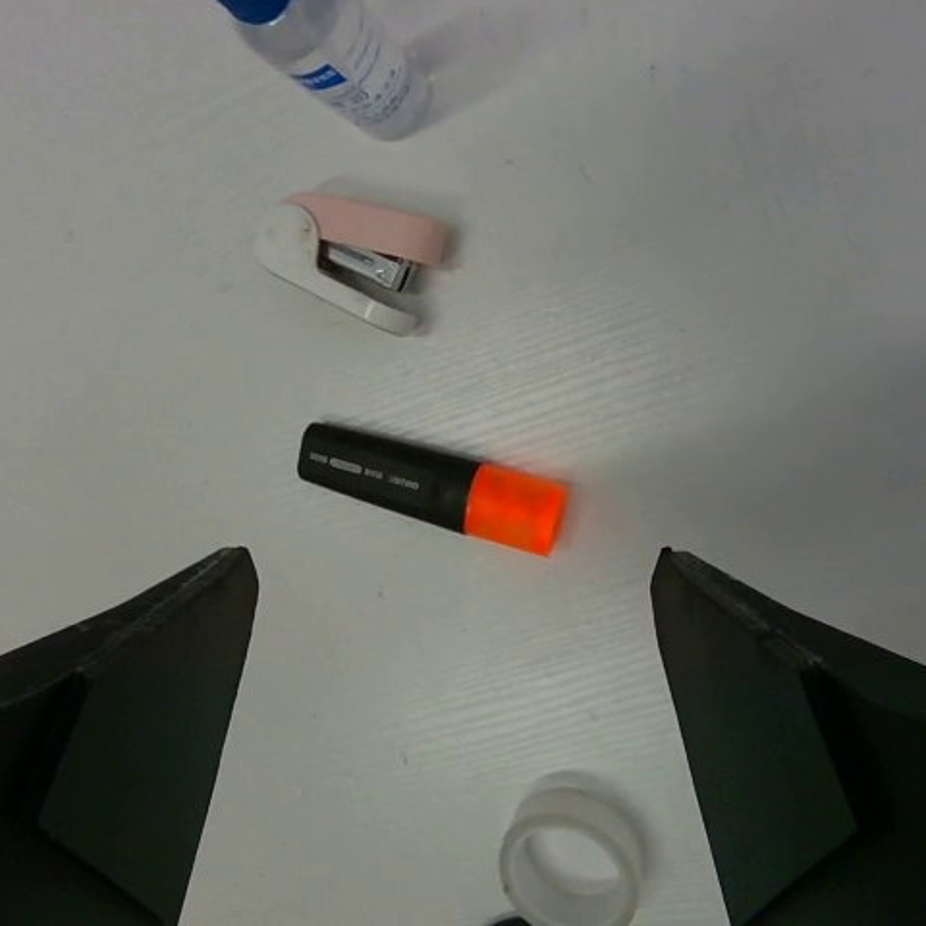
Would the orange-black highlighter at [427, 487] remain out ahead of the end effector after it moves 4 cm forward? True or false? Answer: true
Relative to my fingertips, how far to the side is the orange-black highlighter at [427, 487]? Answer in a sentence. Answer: For the fingers to line up with the orange-black highlighter at [427, 487], the hand should shift 0.9 cm left.
